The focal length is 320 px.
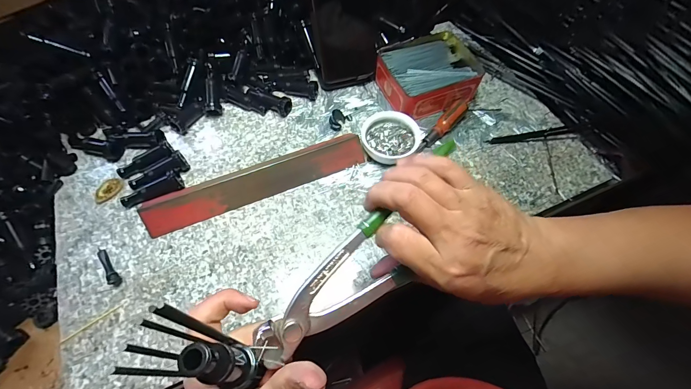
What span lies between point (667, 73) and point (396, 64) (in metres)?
0.333

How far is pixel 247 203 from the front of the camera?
382 millimetres

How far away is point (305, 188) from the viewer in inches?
15.40

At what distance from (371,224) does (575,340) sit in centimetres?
109.7

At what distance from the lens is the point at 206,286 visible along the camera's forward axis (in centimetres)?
33.3

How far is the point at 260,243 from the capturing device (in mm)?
357

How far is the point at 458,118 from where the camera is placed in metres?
0.432

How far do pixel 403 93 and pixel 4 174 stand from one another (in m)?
0.476

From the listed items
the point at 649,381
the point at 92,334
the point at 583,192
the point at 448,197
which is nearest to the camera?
the point at 448,197

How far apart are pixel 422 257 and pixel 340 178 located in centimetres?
21.5

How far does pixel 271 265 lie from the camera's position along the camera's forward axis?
1.132ft

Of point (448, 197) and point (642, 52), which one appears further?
point (642, 52)

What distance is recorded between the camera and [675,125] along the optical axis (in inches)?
14.46

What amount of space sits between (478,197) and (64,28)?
1.838 feet

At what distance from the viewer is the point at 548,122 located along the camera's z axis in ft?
1.481

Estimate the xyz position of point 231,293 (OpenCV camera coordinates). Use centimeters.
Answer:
(-7.7, 6.6, 21.5)

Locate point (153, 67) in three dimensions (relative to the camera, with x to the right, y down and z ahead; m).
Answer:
(-0.264, -0.174, 0.439)

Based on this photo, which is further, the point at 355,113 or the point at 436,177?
the point at 355,113

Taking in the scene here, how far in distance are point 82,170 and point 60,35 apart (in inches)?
7.34

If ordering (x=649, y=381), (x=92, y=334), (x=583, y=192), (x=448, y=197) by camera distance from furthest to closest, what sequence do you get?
(x=649, y=381) → (x=583, y=192) → (x=92, y=334) → (x=448, y=197)

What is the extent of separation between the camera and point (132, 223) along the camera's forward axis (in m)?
0.365

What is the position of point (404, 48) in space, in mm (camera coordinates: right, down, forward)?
(84, -209, 458)

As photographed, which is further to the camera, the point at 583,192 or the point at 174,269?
the point at 583,192
